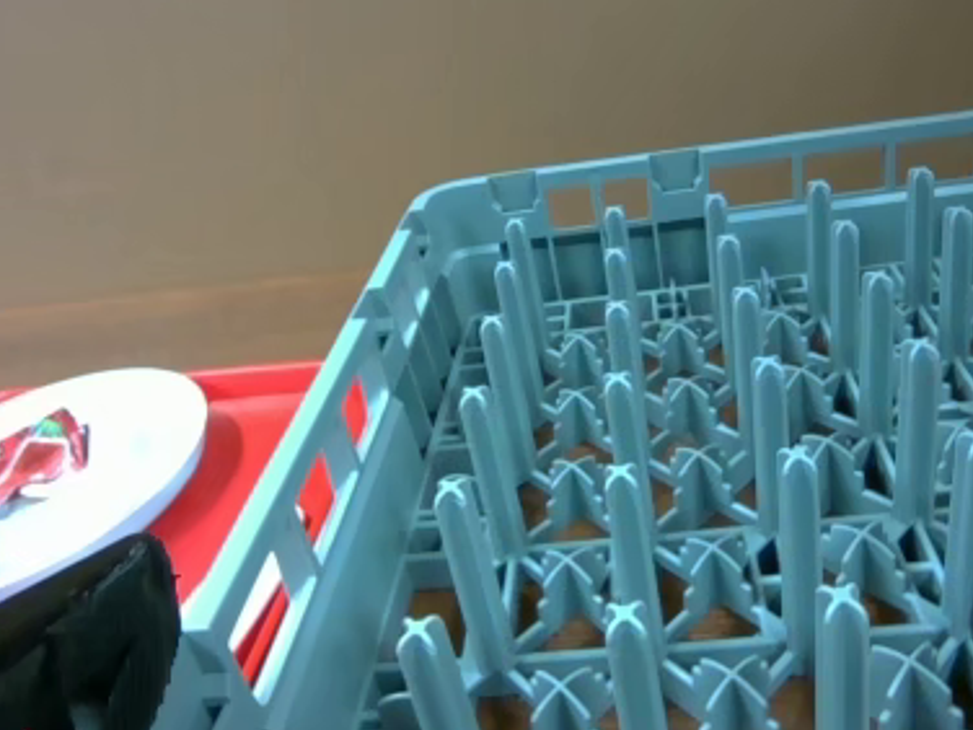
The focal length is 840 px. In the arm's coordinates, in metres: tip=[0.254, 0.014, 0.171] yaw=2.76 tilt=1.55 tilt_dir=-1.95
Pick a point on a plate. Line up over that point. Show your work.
Plate: at (138, 405)
Spot straight below the gripper: below the image
Error right in the image ≈ -0.273 m
Error up in the image ≈ 0.314 m
Image right, in the arm's axes = (cos(yaw), sin(yaw)) = (cos(2.76), sin(2.76)) = (-0.928, 0.372)
Image up, in the arm's axes = (-sin(yaw), cos(yaw)) = (-0.372, -0.928)
Move = error right × image right + error up × image up = -0.273 × (-0.928, 0.372) + 0.314 × (-0.372, -0.928) = (0.137, -0.393) m
New position = tip + move = (0.254, 0.014) + (0.137, -0.393) = (0.391, -0.379) m
Length of the move = √(0.137² + (-0.393)²) = 0.416 m
Lined up to begin with (within 0.02 m)? 0.416 ≥ 0.02, so no
